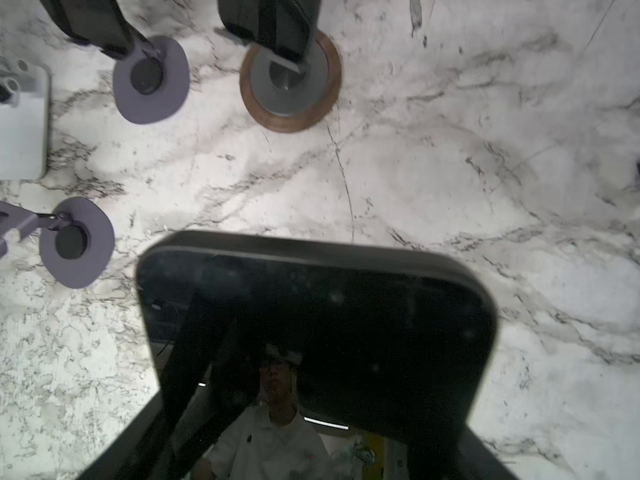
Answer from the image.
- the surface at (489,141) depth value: 9.4 inches
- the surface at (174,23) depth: 9.7 inches
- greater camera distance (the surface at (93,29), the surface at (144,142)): the surface at (144,142)
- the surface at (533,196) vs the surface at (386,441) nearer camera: the surface at (386,441)
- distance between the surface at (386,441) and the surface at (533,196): 9.7 inches
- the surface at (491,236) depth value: 9.4 inches
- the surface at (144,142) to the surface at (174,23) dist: 4.5 inches
